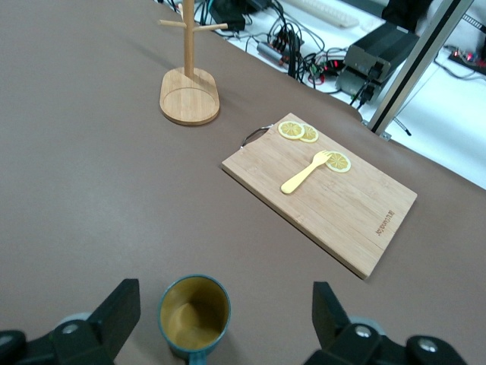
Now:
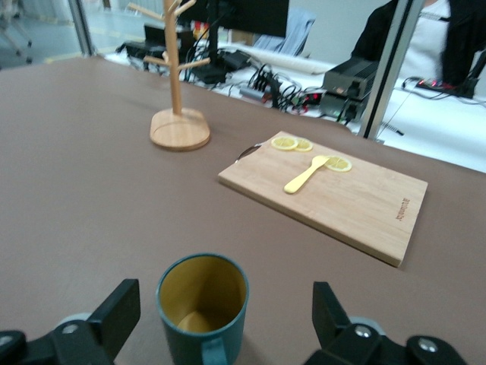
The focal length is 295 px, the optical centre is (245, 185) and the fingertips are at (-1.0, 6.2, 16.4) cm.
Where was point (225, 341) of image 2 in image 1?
[207, 352]
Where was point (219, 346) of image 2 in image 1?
[202, 357]
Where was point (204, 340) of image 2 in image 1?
[191, 353]
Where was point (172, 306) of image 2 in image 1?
[169, 306]
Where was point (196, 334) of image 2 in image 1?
[185, 350]
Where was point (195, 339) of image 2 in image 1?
[184, 352]
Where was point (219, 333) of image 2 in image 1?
[203, 350]
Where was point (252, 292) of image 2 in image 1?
[237, 289]
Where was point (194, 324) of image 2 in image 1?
[186, 313]
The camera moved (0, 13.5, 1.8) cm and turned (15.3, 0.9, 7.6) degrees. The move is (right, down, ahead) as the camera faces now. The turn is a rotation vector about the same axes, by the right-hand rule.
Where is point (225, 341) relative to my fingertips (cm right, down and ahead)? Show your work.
Same point in image 1: (207, 352)
Lens distortion: small
Without the rotation = (207, 352) rotated by (-15.3, -0.9, -7.6) degrees = (227, 484)
Disparity in y = 484 − 341 = 143 px
Pixels from centre = 484 − 185 = 299 px
Depth = (focal length × move down − pixels from centre × move ahead) / disparity = (295 × 13.5 − 299 × 1.8) / 143 = (3982.5 − 538.2) / 143 = 3444.3 / 143 = 24.1 cm
Right of the camera = (x − centre x) × depth / focal length = (225 − 245) × 24.1 / 295 = -1.6 cm
Down from the camera = (y − centre y) × depth / focal length = (341 − 185) × 24.1 / 295 = 12.7 cm
Offset = (right, down, depth) − fingertips = (-1.6, 12.7, 24.1) − (-1.0, 6.2, 16.4) = (-0.6, 6.5, 7.7) cm
If I closed now, would that point be between the fingertips? no
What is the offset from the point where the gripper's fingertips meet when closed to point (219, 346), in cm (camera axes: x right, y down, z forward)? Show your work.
Same point in image 1: (202, 357)
Lens distortion: small
Without the rotation = (202, 357) rotated by (-15.3, -0.9, -7.6) degrees = (221, 492)
Disparity in y = 492 − 346 = 146 px
Pixels from centre = 492 − 185 = 307 px
Depth = (focal length × move down − pixels from centre × move ahead) / disparity = (295 × 13.5 − 307 × 1.8) / 146 = (3982.5 − 552.6) / 146 = 3429.9 / 146 = 23.5 cm
Right of the camera = (x − centre x) × depth / focal length = (219 − 245) × 23.5 / 295 = -2.1 cm
Down from the camera = (y − centre y) × depth / focal length = (346 − 185) × 23.5 / 295 = 12.8 cm
Offset = (right, down, depth) − fingertips = (-2.1, 12.8, 23.5) − (-1.0, 6.2, 16.4) = (-1.1, 6.6, 7.1) cm
If I closed now, would that point be between the fingertips? no
